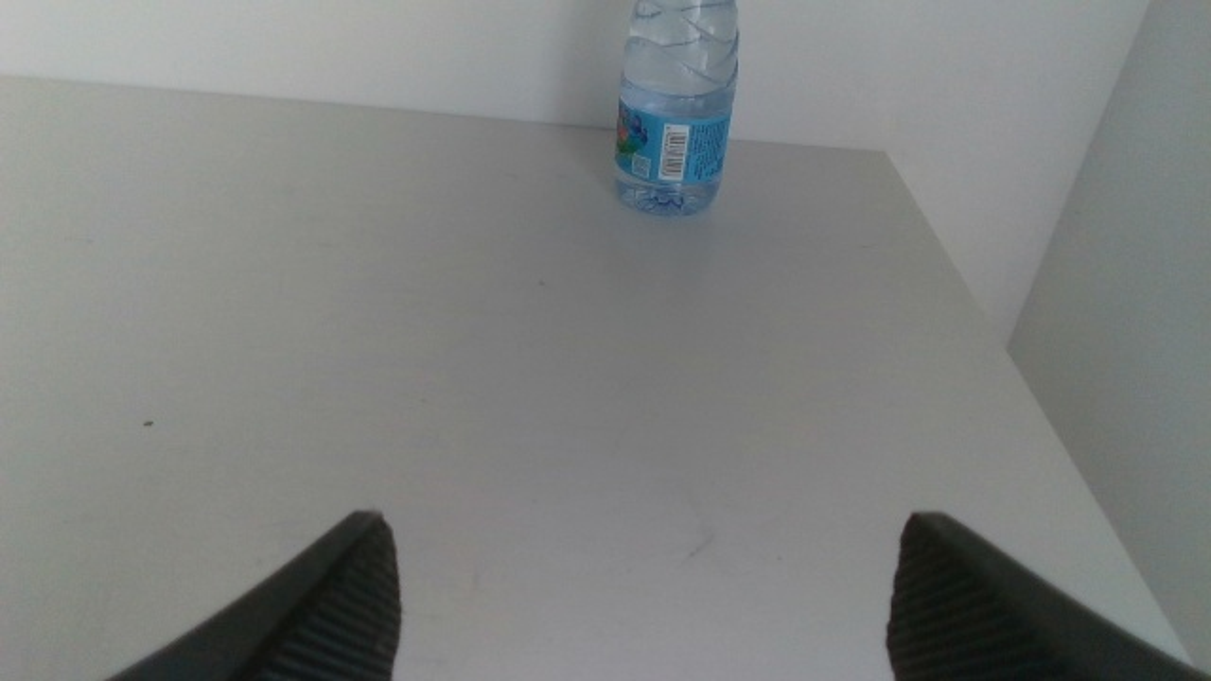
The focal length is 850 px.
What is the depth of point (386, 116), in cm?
61.3
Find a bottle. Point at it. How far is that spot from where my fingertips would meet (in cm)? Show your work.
Where the fingertips would meet: at (652, 567), depth ≈ 11.9 cm
Bottle: at (678, 65), depth ≈ 47.2 cm
Forward = object depth − fingertip depth = 47.2 − 11.9 = 35.3 cm
Right of the fingertips ≈ 3.4 cm
Down from the fingertips ≈ -18.2 cm
Total distance = √(forward² + right² + down²) = √(35.3² + 3.4² + (-18.2)²) = 39.9 cm
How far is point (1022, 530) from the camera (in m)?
0.335
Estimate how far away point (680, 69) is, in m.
0.473
